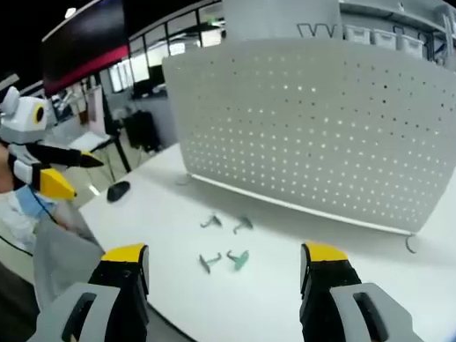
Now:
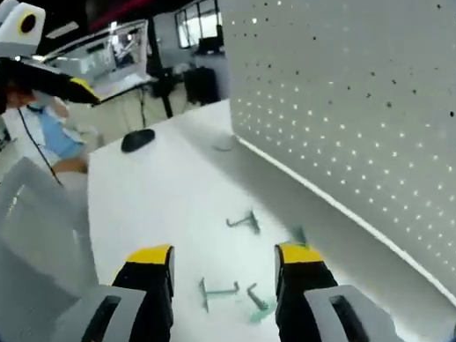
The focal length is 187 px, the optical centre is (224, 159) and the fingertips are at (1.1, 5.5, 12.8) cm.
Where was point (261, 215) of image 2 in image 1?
[220, 216]
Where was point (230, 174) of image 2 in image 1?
[192, 198]
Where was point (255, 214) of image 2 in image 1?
[217, 216]
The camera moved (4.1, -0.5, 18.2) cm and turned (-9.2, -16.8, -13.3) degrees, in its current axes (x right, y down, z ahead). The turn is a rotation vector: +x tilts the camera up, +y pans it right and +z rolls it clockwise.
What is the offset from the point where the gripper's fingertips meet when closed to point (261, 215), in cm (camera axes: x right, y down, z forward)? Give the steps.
In image 1: (220, 216)
Lens distortion: small
Corrected for the turn = (220, 216) rotated by (9.2, 16.8, 13.3) degrees = (265, 190)
Shift in y = 190 - 215 = -25 px
Pixels from centre = 190 - 159 = 31 px
Depth = (focal length * move down - pixels from centre * move ahead) / shift = (187 * (-0.5) - 31 * 18.2) / (-25) = (-93.5 - 564.2) / (-25) = -657.7 / (-25) = 26.3 cm
Right of the camera ≈ 5.5 cm
Down from the camera ≈ 8.3 cm
From the fingertips = (right, down, depth) - fingertips = (5.5, 8.3, 26.3) - (1.1, 5.5, 12.8) = (4.4, 2.8, 13.5) cm
Is that point where the fingertips would close? no
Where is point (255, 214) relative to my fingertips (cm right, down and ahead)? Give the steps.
In image 1: (217, 216)
Lens distortion: too large to triangulate
Depth by eye ≈ 26.3 cm
Right of the camera ≈ 4.6 cm
Down from the camera ≈ 8.1 cm
From the fingertips = (right, down, depth) - fingertips = (4.6, 8.1, 26.3) - (1.1, 5.5, 12.8) = (3.5, 2.6, 13.5) cm
Is that point where the fingertips would close? no
